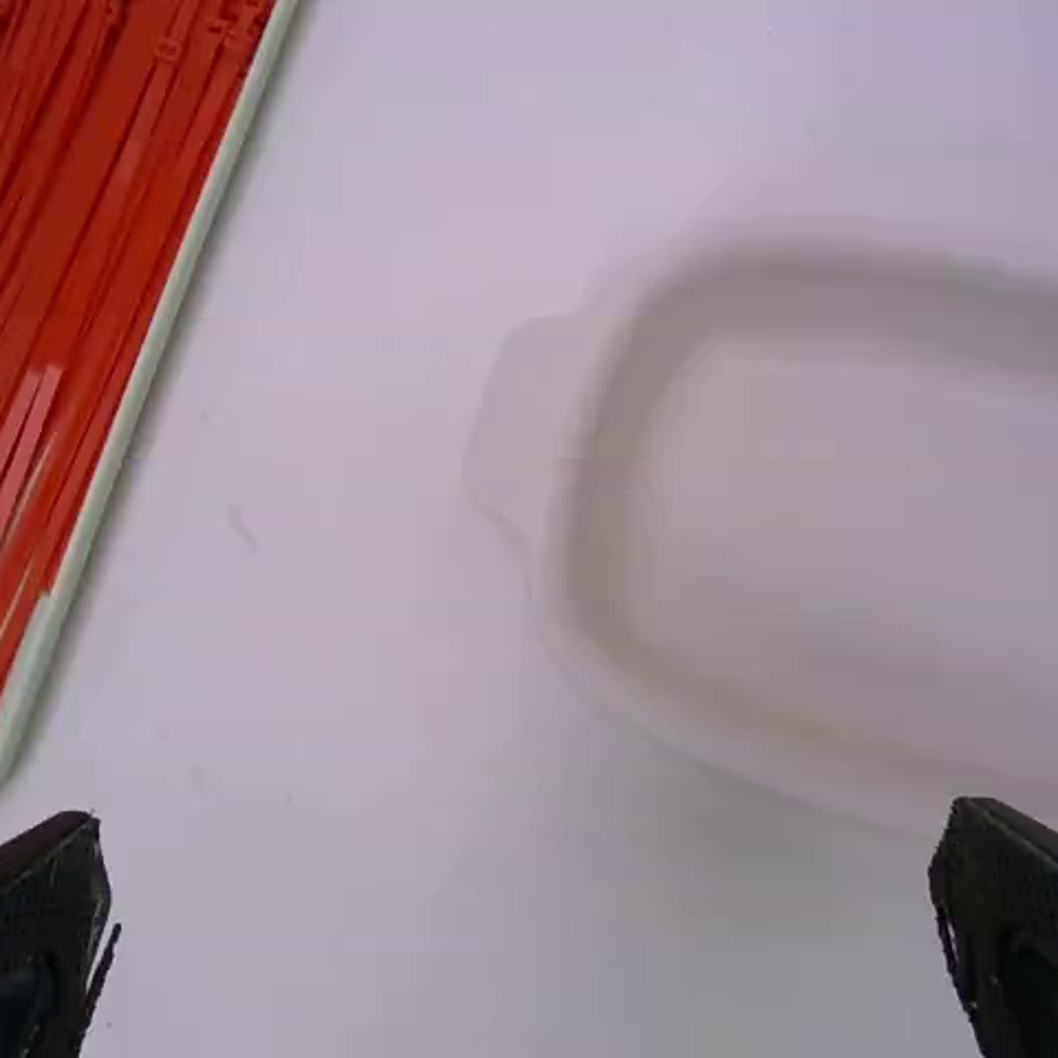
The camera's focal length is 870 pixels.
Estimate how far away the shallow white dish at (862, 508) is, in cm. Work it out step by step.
Physical span ≈ 14.6 cm
Edges: (841, 810), (852, 244)
Span in the image = √((852 − 841)² + (810 − 244)²) = 566 px
Distance from the camera = focal length × physical span / span in the image = 870 × 14.6 / 566 = 22.4 cm
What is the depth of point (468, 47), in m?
0.305
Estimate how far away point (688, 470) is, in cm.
25.8
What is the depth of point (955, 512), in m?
0.242
